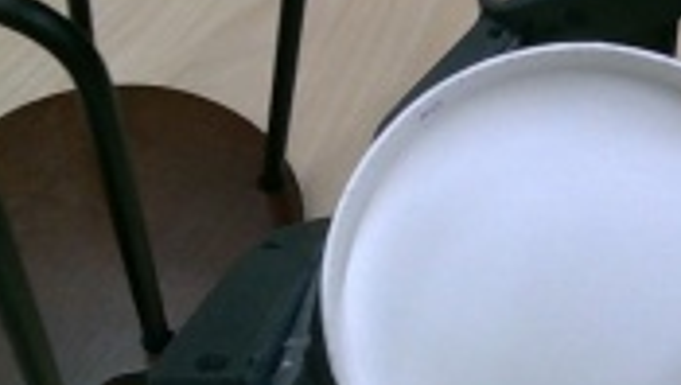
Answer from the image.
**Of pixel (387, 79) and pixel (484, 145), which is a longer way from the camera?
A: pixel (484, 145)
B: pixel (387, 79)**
B: pixel (387, 79)

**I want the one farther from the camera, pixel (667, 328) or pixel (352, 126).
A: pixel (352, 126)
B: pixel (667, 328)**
A: pixel (352, 126)

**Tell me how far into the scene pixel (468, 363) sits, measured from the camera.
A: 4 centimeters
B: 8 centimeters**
B: 8 centimeters

